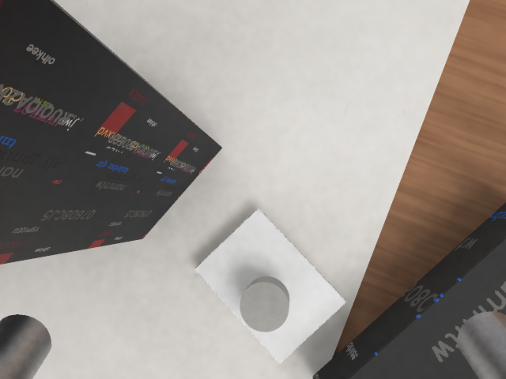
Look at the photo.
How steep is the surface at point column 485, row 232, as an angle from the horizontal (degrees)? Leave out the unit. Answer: 90
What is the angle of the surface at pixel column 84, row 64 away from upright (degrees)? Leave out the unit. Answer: 0
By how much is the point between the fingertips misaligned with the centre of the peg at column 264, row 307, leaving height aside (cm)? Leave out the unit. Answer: 1.5
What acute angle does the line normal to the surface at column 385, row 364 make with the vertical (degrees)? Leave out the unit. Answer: 0
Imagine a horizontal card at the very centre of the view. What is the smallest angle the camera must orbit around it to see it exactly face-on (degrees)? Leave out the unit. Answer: 7
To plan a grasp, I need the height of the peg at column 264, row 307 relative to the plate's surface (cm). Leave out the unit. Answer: 1.6
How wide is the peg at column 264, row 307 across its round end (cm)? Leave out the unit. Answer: 2.4
